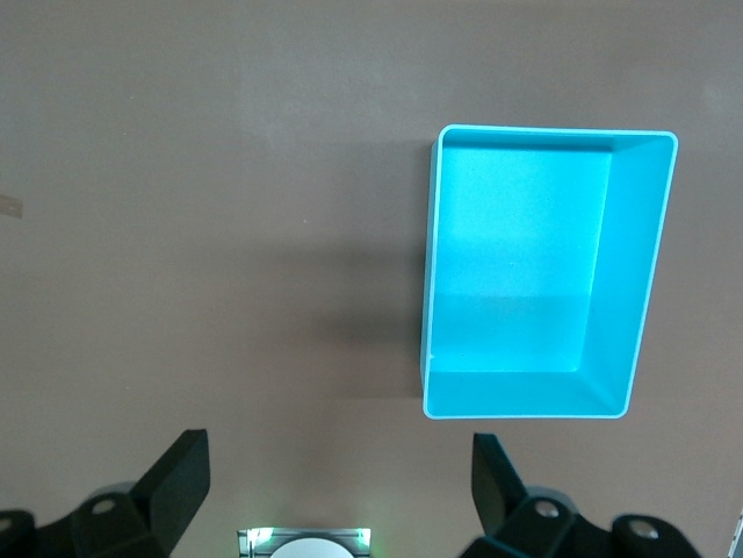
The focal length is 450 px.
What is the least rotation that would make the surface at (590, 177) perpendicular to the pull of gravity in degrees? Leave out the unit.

1

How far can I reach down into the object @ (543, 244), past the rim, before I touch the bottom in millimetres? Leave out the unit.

98

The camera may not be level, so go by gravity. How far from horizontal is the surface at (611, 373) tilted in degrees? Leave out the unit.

86

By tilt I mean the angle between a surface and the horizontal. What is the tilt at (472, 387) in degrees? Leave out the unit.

89

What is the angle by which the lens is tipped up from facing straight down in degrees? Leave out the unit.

15

